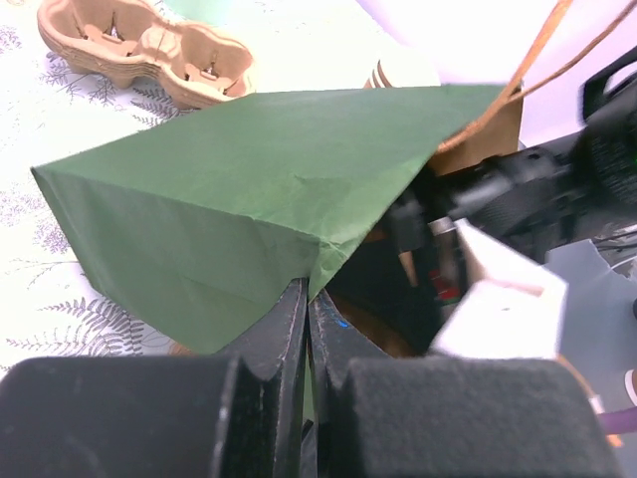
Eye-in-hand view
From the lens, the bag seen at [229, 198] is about 154 mm away.
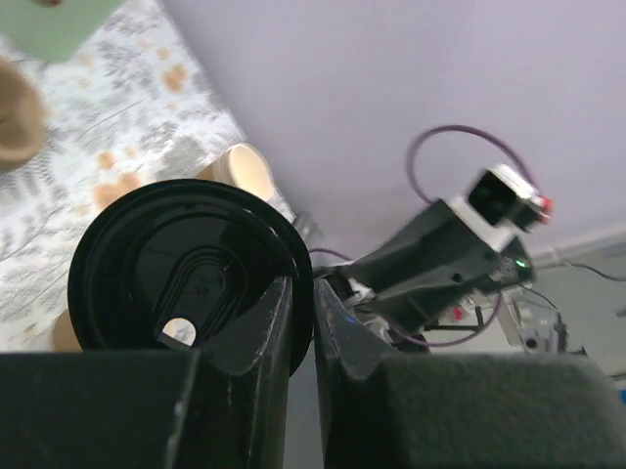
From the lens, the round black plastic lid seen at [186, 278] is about 149 mm away.
